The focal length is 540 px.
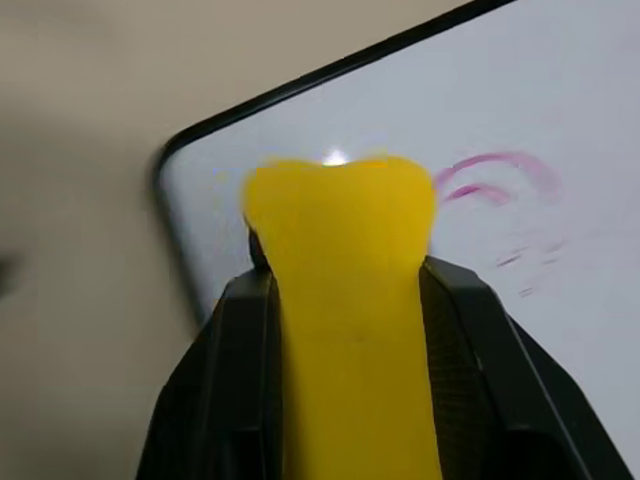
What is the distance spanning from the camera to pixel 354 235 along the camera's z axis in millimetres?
96

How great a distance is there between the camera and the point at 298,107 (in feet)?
0.448

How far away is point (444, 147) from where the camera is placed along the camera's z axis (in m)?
0.131

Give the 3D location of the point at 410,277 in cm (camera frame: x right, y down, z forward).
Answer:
(1.6, 0.6, 9.5)

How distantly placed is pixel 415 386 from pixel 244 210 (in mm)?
43

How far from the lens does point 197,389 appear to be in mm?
67

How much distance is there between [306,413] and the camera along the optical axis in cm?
8.5

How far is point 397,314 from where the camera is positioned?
92 mm

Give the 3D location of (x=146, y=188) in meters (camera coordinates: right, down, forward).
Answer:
(-0.045, -0.013, 0.136)

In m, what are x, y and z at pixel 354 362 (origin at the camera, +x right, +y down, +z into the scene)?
(0.005, 0.020, 0.088)

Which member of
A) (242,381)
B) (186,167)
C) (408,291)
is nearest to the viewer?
(242,381)

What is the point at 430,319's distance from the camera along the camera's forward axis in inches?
3.48

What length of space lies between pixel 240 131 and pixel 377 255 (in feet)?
0.190

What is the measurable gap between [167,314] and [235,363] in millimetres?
61

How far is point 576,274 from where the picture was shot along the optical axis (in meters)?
0.119

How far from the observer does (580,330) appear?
0.376 feet

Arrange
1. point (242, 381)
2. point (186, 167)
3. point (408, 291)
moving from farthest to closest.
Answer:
point (186, 167) → point (408, 291) → point (242, 381)

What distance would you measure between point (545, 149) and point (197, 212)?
8.4cm

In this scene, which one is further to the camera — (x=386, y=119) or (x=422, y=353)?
(x=386, y=119)

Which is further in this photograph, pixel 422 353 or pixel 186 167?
pixel 186 167

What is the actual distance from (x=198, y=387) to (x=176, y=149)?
8.0cm

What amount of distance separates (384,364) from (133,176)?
0.085 m

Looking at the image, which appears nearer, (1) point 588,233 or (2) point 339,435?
(2) point 339,435
